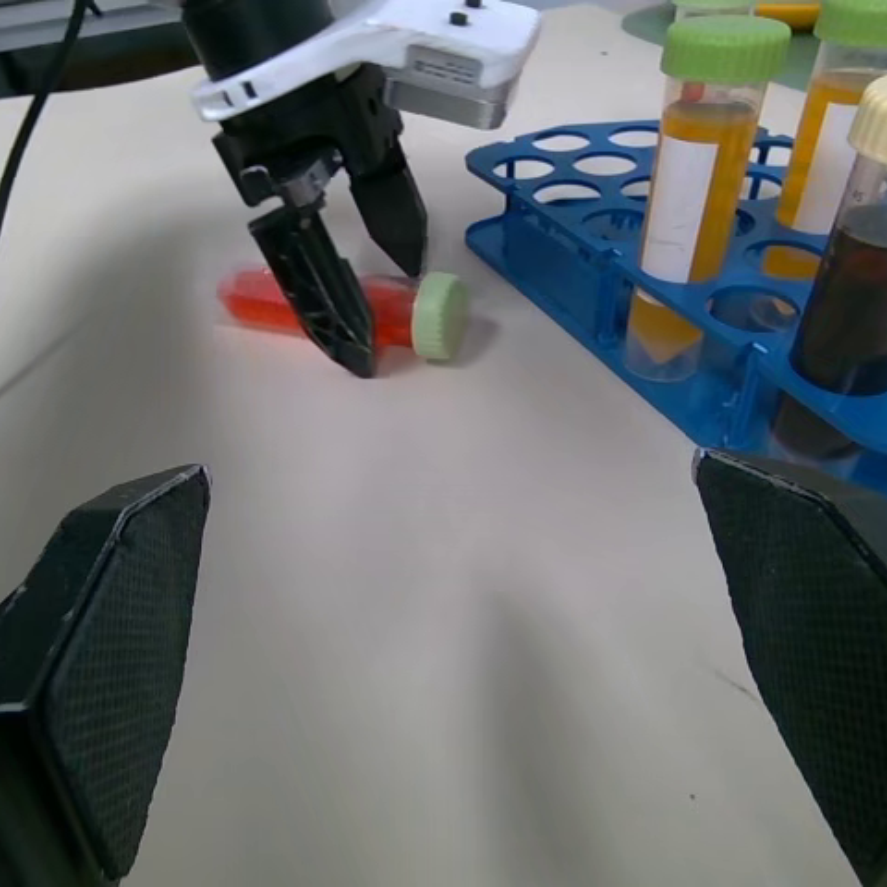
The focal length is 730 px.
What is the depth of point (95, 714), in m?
0.06
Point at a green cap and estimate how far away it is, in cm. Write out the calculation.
Location: (712, 47)
Edge pixels: (666, 49), (786, 49)
Apparent size = 786 − 666 = 120 px
True size ≈ 3.6 cm
Depth = focal length × true size / apparent size = 730 × 3.6 / 120 = 21.9 cm
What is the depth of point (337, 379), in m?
0.28
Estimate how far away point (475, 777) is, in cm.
16.3
